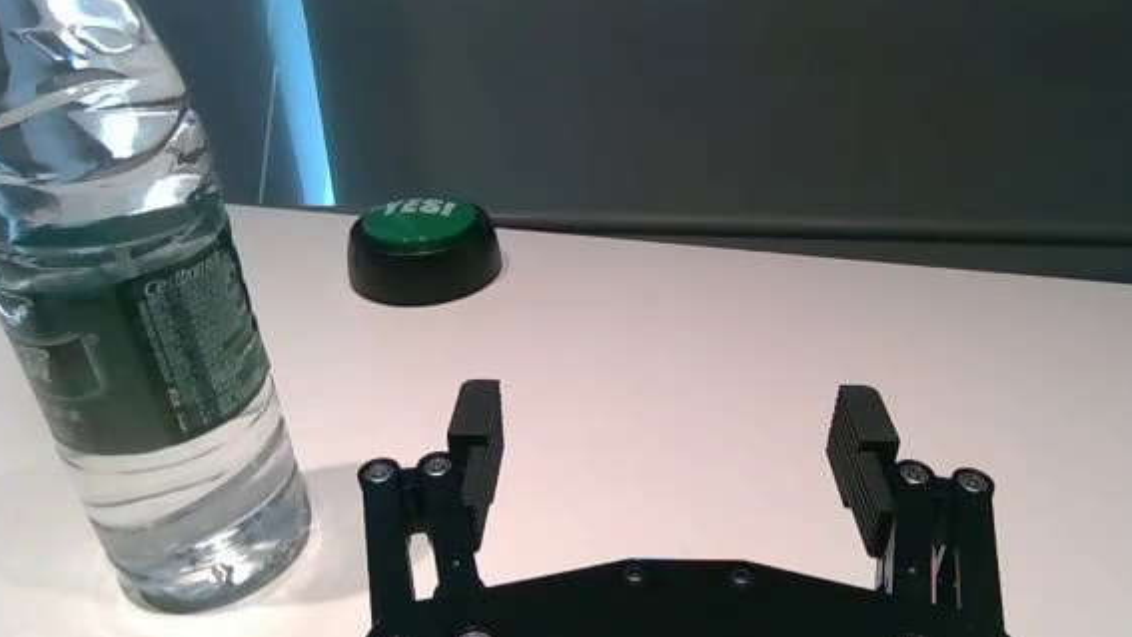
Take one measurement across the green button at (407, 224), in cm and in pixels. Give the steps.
True size ~ 6.1 cm
Endpoints: (362, 224), (472, 224)
Size in pixels = 472 - 362 = 110 px
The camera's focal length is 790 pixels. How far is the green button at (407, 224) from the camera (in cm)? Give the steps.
Distance = focal length * true size / size in pixels = 790 * 6.1 / 110 = 43.8 cm
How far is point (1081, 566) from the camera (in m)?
0.271
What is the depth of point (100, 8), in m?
0.187
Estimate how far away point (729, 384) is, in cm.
36.5
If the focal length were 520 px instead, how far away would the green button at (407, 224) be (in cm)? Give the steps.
Distance = focal length * true size / size in pixels = 520 * 6.1 / 110 = 28.8 cm
